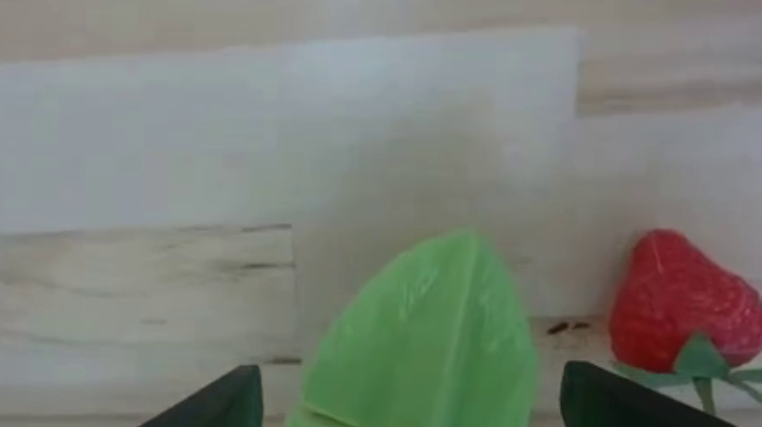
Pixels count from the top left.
Q: gripper-frame offset to the red strawberry at (x=684, y=299)? Roughly is fine.
A: right by 6 cm, up by 1 cm, forward by 1 cm
